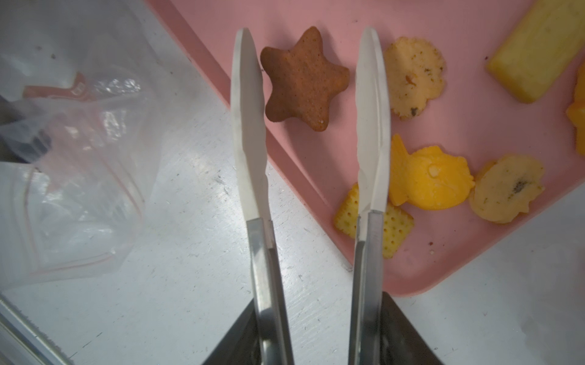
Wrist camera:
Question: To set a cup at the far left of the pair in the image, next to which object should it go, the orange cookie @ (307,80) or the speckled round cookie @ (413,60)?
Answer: The orange cookie

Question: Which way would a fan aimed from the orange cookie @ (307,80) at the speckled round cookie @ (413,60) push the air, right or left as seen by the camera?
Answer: Right

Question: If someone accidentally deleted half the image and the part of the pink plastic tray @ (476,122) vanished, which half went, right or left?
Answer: Right

